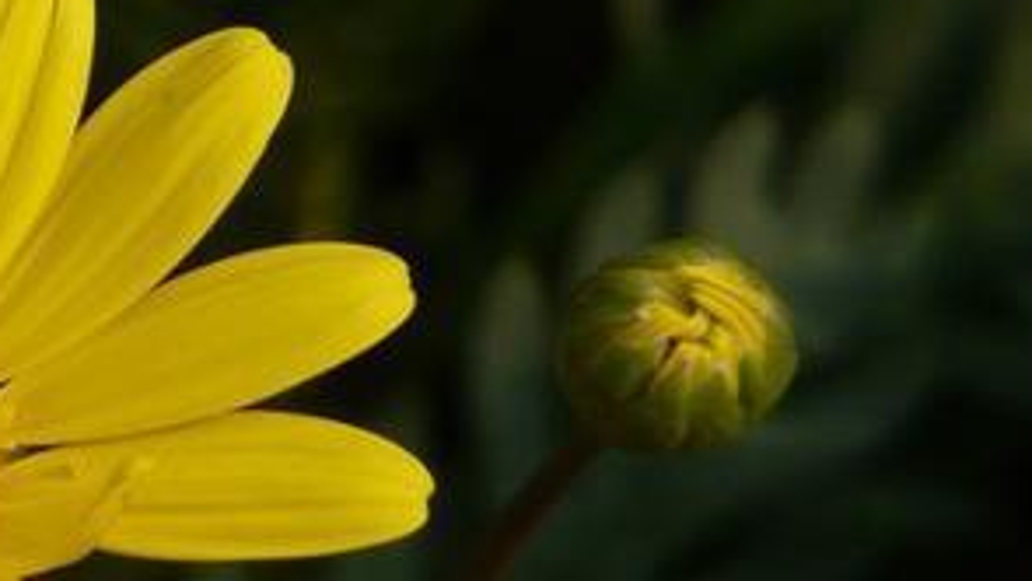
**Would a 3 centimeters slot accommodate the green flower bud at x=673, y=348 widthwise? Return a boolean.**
True

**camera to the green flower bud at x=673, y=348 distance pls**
229 millimeters.

